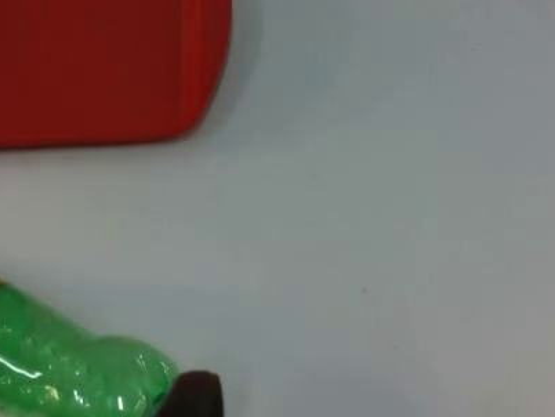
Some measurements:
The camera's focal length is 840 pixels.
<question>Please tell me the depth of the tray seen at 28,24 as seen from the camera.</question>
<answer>Approx. 0.608 m</answer>
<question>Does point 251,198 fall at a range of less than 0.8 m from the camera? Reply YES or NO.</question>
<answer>YES</answer>
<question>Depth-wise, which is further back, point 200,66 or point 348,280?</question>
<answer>Point 200,66</answer>
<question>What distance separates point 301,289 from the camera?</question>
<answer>Approx. 0.464 m</answer>
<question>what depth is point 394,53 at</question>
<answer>Approx. 0.588 m</answer>
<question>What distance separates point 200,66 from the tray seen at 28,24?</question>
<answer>Approx. 0.143 m</answer>
